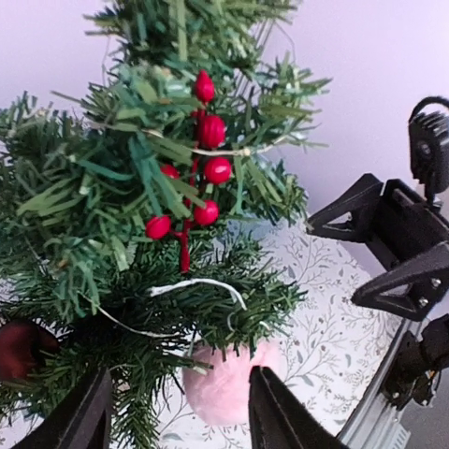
> what's the side-to-side gap from the fingers to the dark red bauble at <21, 341>
0.09 metres to the left.
> The fluffy pink pom-pom relative to the end effector axis, up/down, as seen from the wrist camera?
0.05 metres down.
> Relative to the gripper, how far over to the left or right is the fluffy pink pom-pom?
0.02 metres to the right.
> Given the gripper's current pointing direction, how far ahead of the fingertips is the dark red bauble at <21, 341>?
Around 0.05 metres.
> How far forward along the gripper's axis does the fluffy pink pom-pom sit relative to the gripper's fingertips?
Around 0.03 metres.
